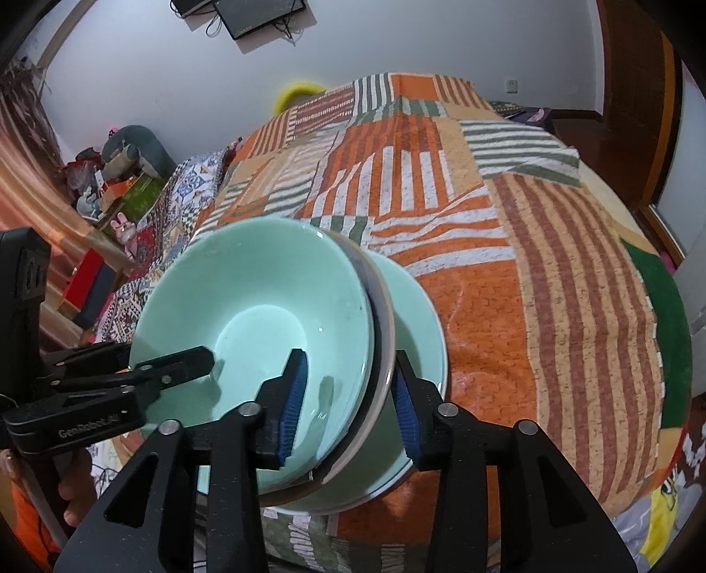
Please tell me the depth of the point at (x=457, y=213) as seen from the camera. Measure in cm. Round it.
21 cm
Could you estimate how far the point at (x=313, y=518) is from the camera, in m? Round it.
0.13 m
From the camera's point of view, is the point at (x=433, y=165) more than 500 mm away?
no
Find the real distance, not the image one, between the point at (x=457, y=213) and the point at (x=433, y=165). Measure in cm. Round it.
11 cm
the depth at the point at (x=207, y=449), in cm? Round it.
6 cm
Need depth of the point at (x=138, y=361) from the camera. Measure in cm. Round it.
13 cm
